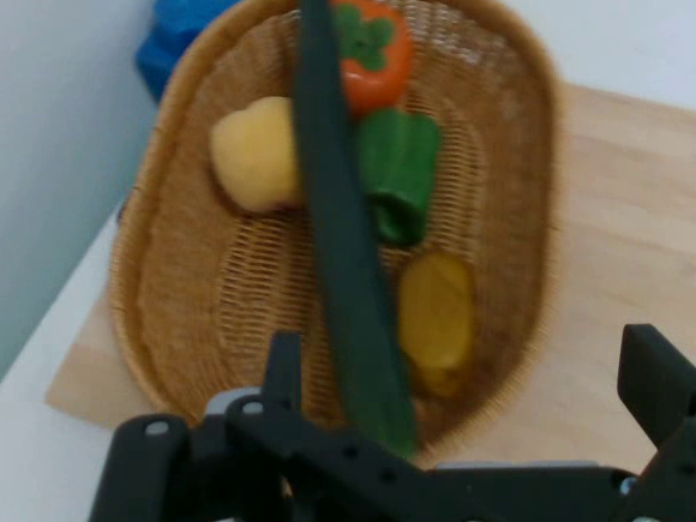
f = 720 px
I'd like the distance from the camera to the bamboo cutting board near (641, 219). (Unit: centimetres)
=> The camera is separated from the bamboo cutting board near (641, 219) by 50.8 cm.
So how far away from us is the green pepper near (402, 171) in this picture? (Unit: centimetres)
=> The distance from the camera to the green pepper near (402, 171) comes out to 46.1 cm.
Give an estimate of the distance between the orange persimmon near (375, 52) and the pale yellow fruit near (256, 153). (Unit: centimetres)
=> The estimated distance from the pale yellow fruit near (256, 153) to the orange persimmon near (375, 52) is 11.6 cm.
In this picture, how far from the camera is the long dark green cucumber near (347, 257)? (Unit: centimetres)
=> The long dark green cucumber near (347, 257) has a depth from the camera of 39.7 cm.
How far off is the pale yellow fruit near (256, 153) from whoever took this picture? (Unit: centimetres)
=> Seen from the camera, the pale yellow fruit near (256, 153) lies at a depth of 46.3 cm.
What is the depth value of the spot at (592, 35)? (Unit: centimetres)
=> The distance between the lens and the spot at (592, 35) is 58.9 cm.
